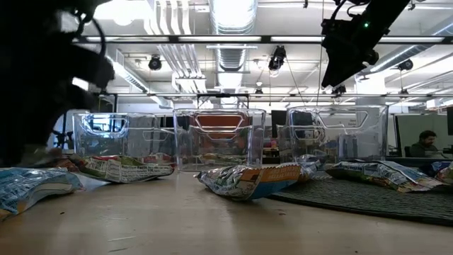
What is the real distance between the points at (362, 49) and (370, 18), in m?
0.054
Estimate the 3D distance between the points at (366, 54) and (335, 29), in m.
0.122
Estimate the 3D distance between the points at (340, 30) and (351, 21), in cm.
2.4
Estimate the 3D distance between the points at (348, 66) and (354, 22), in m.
0.091
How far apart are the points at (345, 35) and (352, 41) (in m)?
0.017
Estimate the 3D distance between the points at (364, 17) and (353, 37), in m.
0.037
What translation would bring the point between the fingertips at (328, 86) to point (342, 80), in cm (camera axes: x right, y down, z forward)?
3.3, -1.2, -0.2
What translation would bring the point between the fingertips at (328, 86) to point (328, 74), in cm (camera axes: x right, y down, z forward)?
-1.5, -1.7, -3.8
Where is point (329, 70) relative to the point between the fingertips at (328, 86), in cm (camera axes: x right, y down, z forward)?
-1.6, -2.5, -4.3
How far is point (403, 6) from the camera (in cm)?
40.2
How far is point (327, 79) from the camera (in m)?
0.487
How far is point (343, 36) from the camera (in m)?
0.456
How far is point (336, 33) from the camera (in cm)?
46.9
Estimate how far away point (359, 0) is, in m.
0.444
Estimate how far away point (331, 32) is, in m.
0.475
